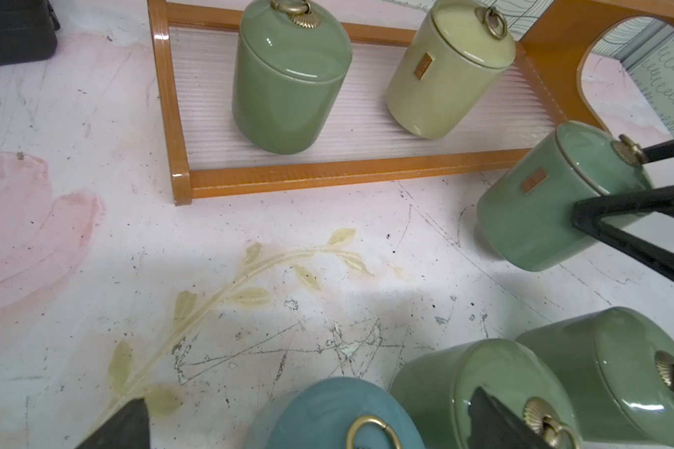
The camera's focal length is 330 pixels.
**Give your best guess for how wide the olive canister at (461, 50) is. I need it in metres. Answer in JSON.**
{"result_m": 0.073}

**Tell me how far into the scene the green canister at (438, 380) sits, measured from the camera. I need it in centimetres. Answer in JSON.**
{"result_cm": 18.2}

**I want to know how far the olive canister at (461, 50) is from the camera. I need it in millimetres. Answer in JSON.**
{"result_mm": 254}

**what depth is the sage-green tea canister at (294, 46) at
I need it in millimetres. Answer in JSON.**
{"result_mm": 200}

